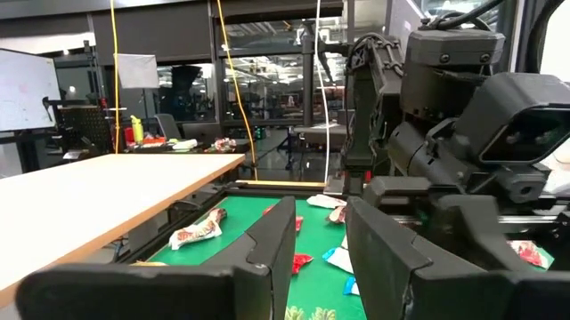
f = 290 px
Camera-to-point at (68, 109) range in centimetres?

216.8

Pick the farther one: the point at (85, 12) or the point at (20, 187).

point at (85, 12)

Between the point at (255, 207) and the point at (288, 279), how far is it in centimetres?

64.7

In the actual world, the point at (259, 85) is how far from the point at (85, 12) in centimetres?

218.9

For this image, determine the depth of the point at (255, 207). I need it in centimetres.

72.1

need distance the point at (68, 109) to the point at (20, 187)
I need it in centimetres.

158.7

